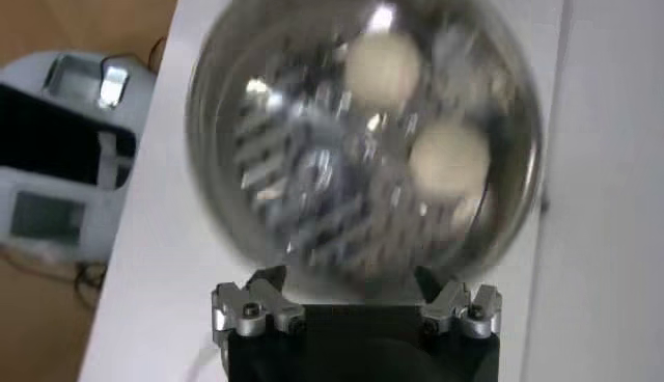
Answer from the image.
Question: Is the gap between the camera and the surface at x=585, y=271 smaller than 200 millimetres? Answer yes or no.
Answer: no

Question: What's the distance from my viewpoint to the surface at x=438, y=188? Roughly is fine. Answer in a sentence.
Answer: The surface at x=438, y=188 sits about 323 millimetres away.

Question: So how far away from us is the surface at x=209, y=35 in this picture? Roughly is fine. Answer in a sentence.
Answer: It's about 256 millimetres away.

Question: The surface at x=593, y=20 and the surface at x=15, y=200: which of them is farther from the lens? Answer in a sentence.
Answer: It's the surface at x=15, y=200.

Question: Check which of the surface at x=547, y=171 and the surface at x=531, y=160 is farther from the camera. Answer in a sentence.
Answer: The surface at x=547, y=171 lies farther out.

